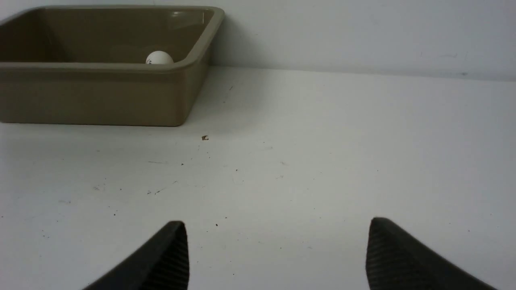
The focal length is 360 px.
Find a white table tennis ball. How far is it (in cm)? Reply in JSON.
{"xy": [158, 55], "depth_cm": 53.4}
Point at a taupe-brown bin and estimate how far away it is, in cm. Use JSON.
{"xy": [78, 77], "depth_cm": 39.5}
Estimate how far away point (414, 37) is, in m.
0.529
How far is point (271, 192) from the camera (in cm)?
35.0
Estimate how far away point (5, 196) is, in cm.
35.4
